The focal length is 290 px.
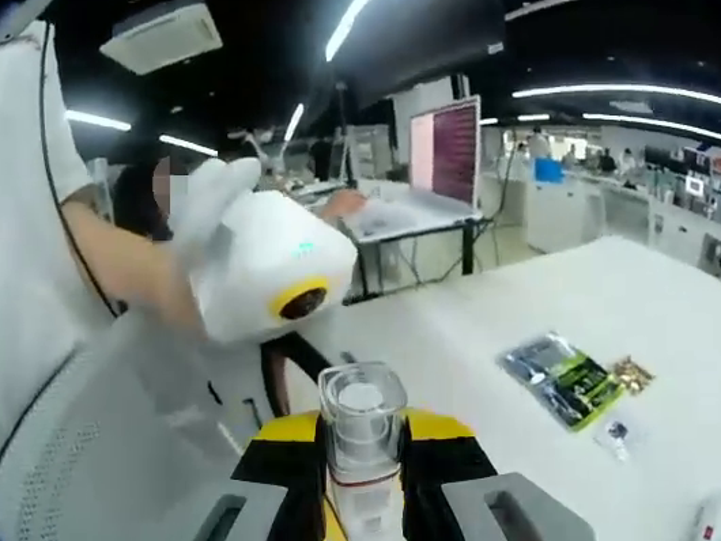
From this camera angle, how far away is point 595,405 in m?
0.221

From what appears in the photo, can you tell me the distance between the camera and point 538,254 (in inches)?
95.38

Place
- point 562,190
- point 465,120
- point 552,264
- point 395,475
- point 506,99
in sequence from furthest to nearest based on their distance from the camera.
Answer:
point 506,99, point 562,190, point 552,264, point 465,120, point 395,475

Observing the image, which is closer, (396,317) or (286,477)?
(286,477)

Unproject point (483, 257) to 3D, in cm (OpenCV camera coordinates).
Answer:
(117.2, -13.3, 257.4)

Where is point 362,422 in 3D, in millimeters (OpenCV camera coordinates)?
(1, 50, 87)

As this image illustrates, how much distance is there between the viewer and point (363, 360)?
1.266 ft

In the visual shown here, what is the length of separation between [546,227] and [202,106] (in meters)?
4.722

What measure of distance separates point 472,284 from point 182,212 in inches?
21.71

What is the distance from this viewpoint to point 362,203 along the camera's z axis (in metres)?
0.748

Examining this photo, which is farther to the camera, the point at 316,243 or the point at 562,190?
the point at 562,190

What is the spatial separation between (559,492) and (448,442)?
21.6 cm

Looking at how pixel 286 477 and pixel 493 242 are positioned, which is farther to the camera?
pixel 493 242

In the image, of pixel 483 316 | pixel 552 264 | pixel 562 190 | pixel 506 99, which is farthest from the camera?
pixel 506 99

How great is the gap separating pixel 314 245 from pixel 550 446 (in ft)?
0.946

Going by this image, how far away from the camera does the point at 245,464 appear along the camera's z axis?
0.207 ft

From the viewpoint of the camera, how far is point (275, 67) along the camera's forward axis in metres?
2.832

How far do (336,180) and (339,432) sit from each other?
148.4cm

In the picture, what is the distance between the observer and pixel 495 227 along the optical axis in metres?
3.310

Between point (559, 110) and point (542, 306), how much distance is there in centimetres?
501.6

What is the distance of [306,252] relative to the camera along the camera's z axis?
4.28 inches

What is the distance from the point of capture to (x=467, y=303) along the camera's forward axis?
492 millimetres

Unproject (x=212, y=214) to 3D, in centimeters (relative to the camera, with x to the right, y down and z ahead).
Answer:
(-5.8, -2.3, 10.1)
